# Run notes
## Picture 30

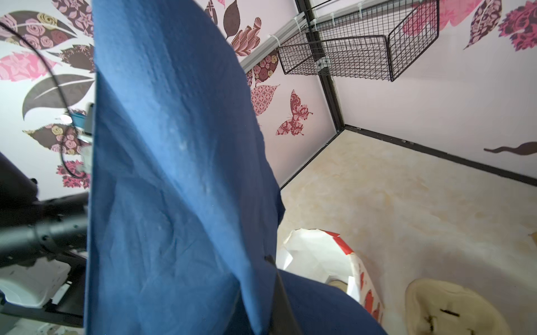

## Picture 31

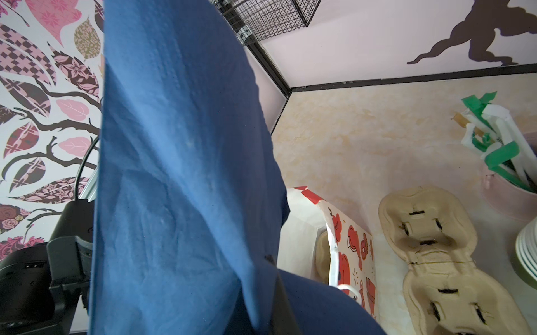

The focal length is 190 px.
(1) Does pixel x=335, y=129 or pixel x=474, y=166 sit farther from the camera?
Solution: pixel x=335, y=129
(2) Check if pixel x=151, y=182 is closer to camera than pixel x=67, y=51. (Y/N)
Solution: Y
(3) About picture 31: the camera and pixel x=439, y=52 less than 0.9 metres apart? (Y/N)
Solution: Y
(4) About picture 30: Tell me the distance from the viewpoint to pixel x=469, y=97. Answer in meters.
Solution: 0.449
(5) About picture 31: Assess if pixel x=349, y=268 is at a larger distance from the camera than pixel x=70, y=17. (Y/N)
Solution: N
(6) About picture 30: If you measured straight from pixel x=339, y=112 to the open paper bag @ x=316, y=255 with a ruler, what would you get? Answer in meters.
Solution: 0.626
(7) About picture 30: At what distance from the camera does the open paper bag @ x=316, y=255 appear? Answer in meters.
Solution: 0.389
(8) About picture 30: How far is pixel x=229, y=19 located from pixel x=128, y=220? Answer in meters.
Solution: 0.623
